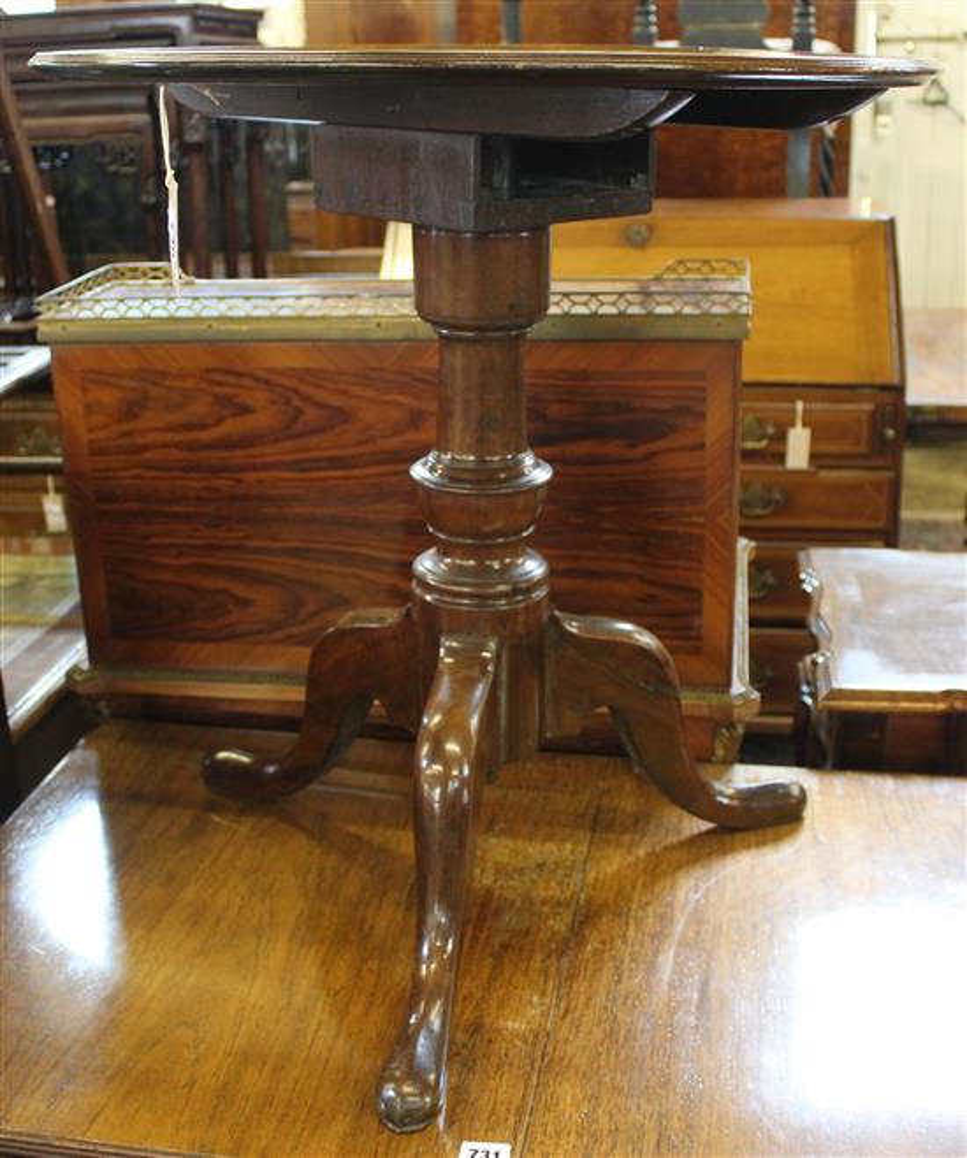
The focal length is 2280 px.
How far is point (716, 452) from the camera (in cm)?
204.8
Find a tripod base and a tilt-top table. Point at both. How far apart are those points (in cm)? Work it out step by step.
Tripod base: at (465, 765), depth ≈ 175.8 cm
Tilt-top table: at (480, 461), depth ≈ 180.6 cm
Offset across the image ≈ 23.7 cm
Depth offset = 180.6 - 175.8 = 4.8 cm
Total distance = √(offset across the image² + depth offset²) = √(23.7² + 4.8²) = 24.2 cm
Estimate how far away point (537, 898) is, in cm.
193.0
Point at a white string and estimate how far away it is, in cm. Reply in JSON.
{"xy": [169, 195], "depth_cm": 185.4}
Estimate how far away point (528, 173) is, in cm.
170.4
